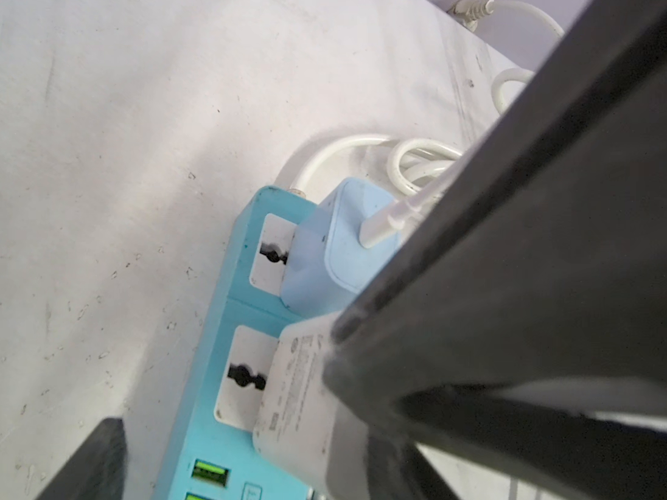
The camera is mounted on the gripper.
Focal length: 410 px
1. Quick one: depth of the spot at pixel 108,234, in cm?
17
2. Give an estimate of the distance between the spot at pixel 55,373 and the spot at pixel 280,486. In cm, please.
10
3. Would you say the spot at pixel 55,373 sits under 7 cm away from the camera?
No
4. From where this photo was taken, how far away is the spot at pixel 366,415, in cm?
9
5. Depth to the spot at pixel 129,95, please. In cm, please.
20
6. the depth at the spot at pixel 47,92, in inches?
7
